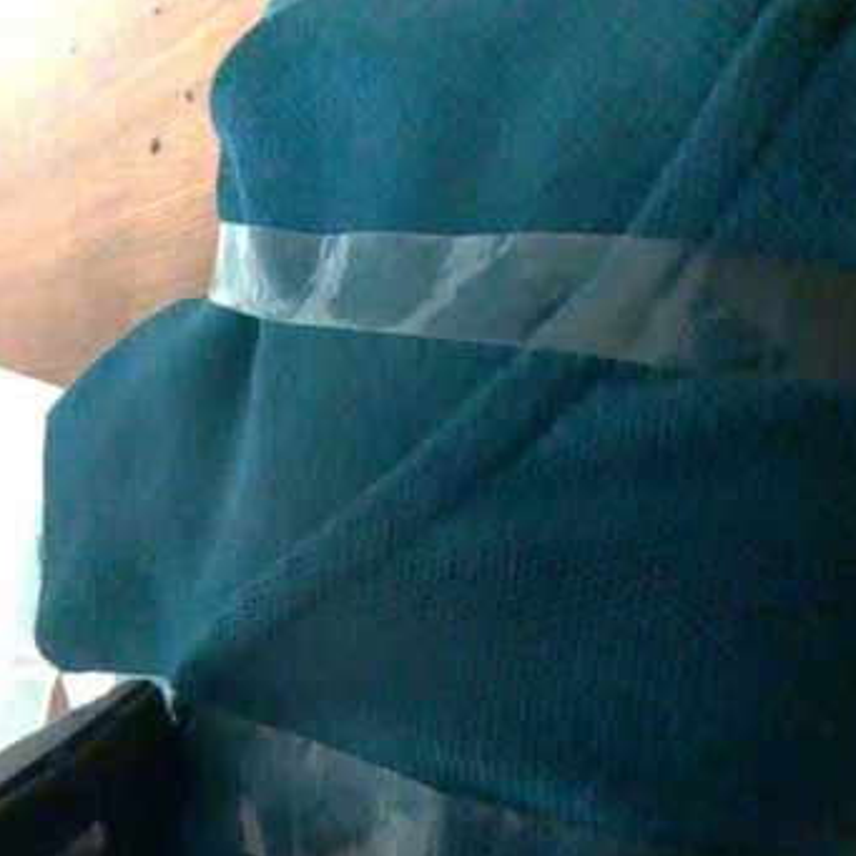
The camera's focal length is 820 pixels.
Hey, is the blue garment @ (566, 576) within 7 cm of your fingertips right now? (Y/N)

Y

